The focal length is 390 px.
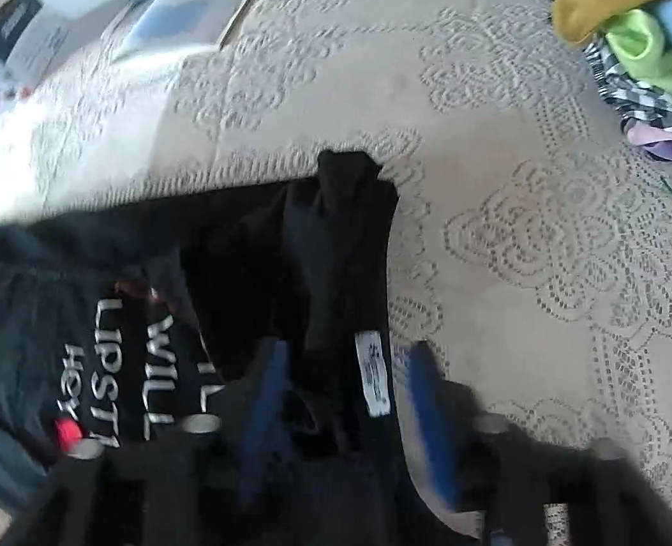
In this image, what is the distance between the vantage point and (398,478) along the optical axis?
0.598 ft

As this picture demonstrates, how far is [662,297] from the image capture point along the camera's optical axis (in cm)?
17.8

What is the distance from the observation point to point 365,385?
19.8 centimetres

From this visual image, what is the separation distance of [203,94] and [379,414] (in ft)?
0.969

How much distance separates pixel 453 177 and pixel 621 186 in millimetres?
119

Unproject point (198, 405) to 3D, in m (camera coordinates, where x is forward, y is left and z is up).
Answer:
(0.219, 0.083, -0.081)

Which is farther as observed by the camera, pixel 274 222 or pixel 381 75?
pixel 381 75

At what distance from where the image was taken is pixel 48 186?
33.0 cm

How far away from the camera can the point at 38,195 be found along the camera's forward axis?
33.1cm

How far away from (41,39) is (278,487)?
0.704 meters

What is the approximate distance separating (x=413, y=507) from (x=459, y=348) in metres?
0.090

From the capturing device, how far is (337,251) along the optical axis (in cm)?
20.6

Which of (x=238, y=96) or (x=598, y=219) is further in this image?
(x=238, y=96)

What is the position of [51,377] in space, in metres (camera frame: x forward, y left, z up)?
(0.253, 0.233, -0.089)

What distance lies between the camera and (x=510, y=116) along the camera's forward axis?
240 mm

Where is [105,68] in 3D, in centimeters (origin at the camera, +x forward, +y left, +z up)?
(37.8, 28.9, 24.9)

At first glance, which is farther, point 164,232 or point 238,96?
point 238,96

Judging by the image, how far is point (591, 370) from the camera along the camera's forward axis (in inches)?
7.09

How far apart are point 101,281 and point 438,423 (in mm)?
276

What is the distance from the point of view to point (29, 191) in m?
0.340

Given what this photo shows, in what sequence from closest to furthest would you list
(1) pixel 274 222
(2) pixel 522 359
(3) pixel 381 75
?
(2) pixel 522 359
(1) pixel 274 222
(3) pixel 381 75

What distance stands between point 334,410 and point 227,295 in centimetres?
9.4

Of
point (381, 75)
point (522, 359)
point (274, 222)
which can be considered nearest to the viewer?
point (522, 359)
